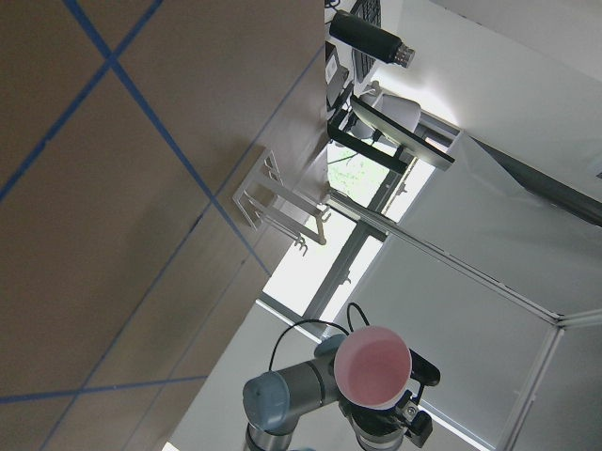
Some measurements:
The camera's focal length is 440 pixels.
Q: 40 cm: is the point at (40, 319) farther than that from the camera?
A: yes
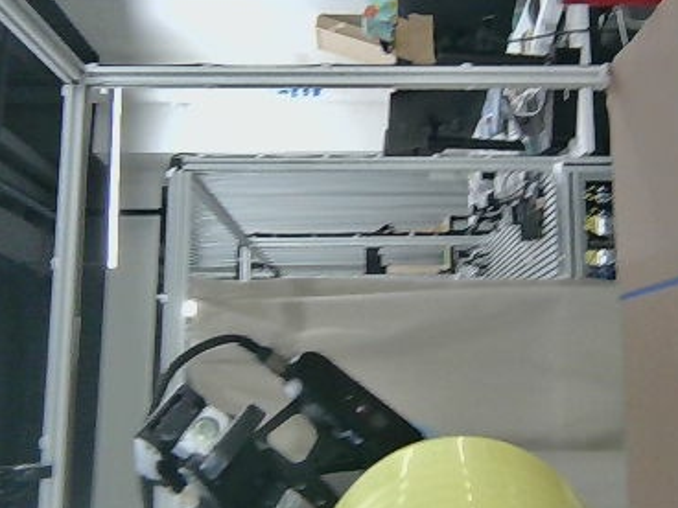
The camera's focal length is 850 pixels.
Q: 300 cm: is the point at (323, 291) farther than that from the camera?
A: no
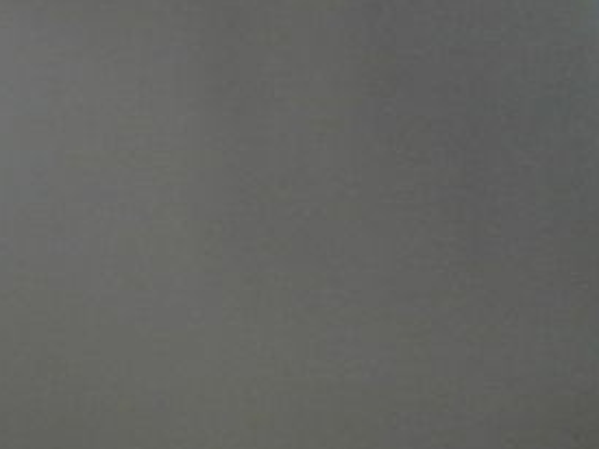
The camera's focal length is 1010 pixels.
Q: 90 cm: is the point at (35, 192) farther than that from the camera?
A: no
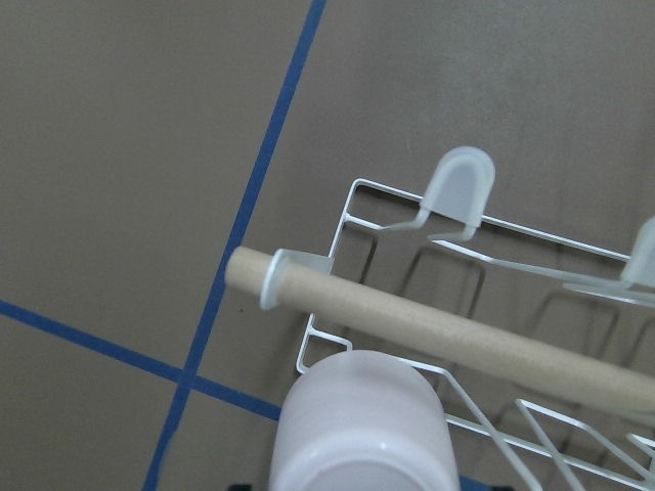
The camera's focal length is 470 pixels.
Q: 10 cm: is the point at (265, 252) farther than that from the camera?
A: yes
